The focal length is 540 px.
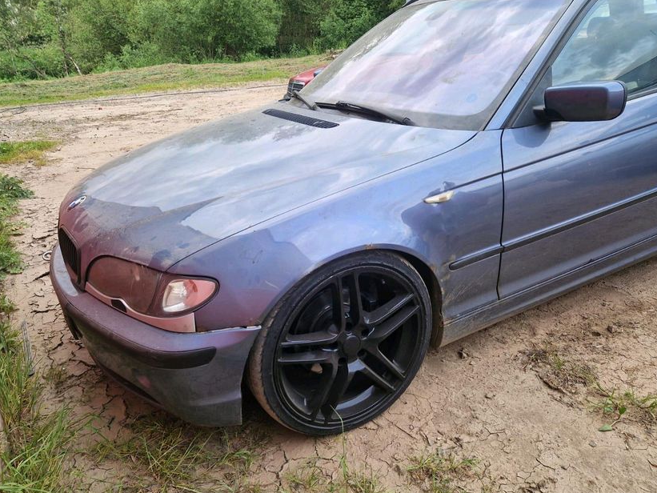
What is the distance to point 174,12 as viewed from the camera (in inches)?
1065

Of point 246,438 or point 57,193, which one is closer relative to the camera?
point 246,438

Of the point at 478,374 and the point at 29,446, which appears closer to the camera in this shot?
the point at 29,446

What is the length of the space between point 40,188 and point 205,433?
4109mm

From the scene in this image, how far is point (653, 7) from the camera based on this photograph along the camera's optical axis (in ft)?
8.54

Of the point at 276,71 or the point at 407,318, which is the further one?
the point at 276,71

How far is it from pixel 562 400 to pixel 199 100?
941cm

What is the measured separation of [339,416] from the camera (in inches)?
79.9

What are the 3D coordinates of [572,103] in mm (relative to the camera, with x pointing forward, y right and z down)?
(2035, 915, -537)

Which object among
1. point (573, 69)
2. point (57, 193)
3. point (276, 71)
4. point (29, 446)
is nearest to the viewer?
point (29, 446)

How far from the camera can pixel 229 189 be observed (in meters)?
1.97

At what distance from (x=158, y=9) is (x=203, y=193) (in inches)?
1130

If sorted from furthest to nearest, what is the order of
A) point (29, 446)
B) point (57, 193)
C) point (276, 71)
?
1. point (276, 71)
2. point (57, 193)
3. point (29, 446)

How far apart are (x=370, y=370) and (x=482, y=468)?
19.9 inches

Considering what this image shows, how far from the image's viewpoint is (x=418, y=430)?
2092 millimetres

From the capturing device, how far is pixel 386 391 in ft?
6.99

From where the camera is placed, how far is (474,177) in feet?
6.71

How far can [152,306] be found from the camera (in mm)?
1711

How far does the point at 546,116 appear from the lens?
217cm

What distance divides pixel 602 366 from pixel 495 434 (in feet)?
2.23

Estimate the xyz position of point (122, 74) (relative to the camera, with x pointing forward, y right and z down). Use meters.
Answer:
(14.78, -5.71, -4.76)

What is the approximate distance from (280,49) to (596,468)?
3149 cm

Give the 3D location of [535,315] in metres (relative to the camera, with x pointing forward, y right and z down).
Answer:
(2.79, 1.06, 0.35)
